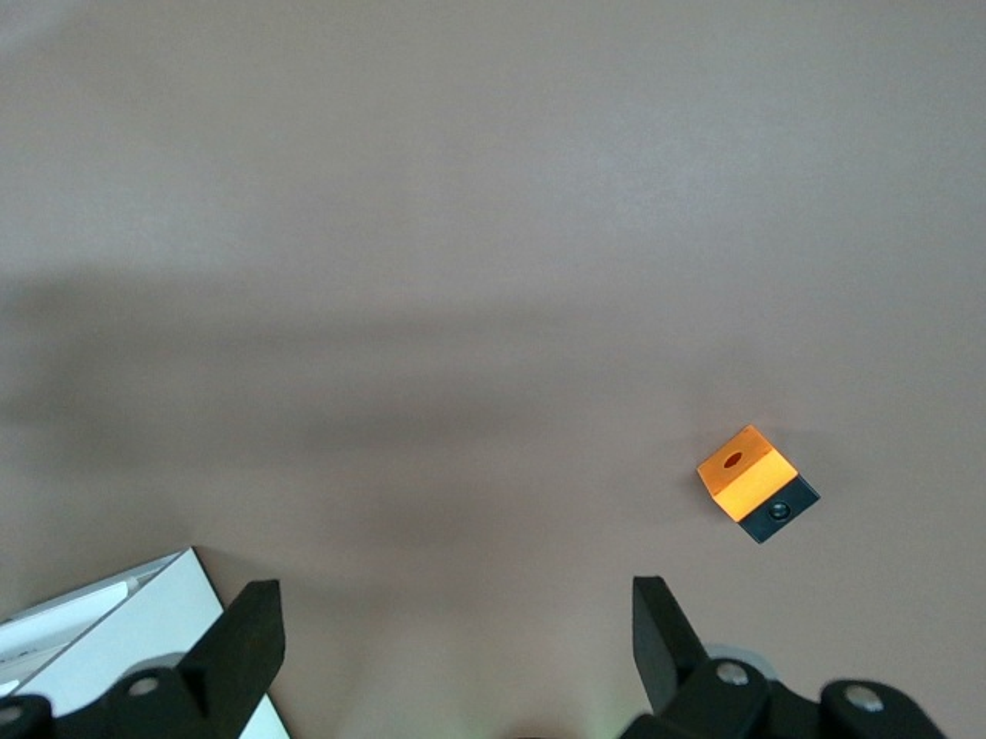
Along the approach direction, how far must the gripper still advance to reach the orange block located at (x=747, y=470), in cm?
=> Roughly 36.5 cm.
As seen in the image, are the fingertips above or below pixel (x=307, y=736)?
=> In the image, the fingertips are above pixel (x=307, y=736).
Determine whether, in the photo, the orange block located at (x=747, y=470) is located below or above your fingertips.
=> In the photo, the orange block located at (x=747, y=470) is above the fingertips.
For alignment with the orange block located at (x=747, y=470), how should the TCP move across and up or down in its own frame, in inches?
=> You'd move 9.5 in to the right and 2.8 in down.
